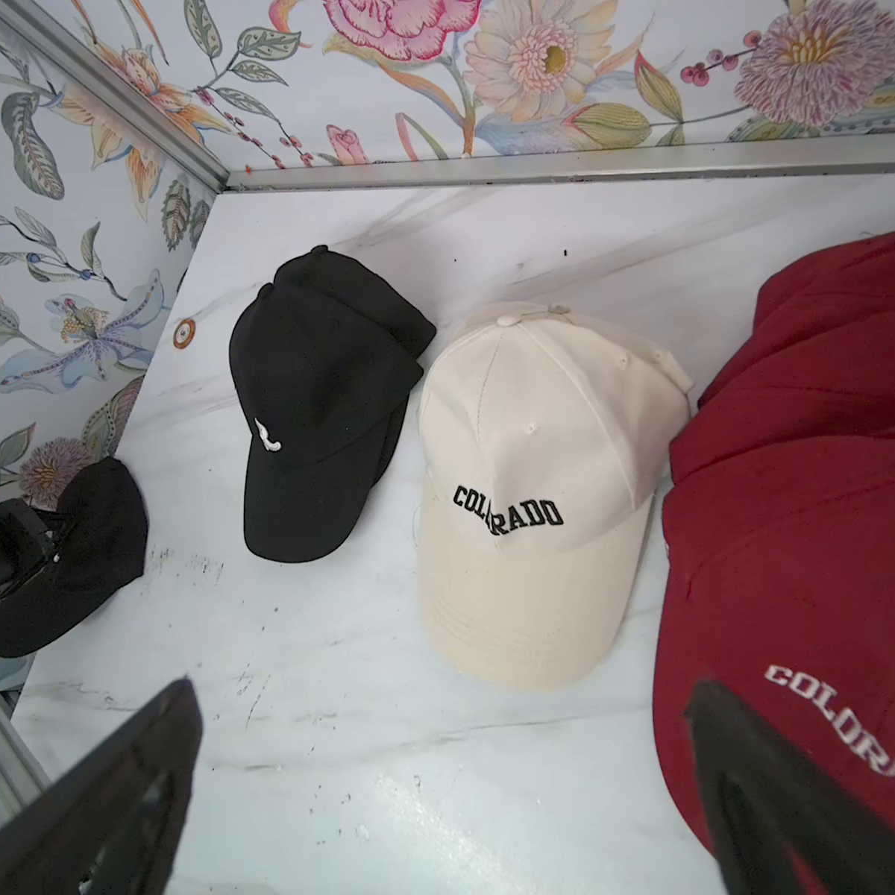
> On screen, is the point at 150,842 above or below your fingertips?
Below.
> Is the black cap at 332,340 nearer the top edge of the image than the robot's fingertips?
Yes.
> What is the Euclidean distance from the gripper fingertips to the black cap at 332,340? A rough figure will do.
35 cm.
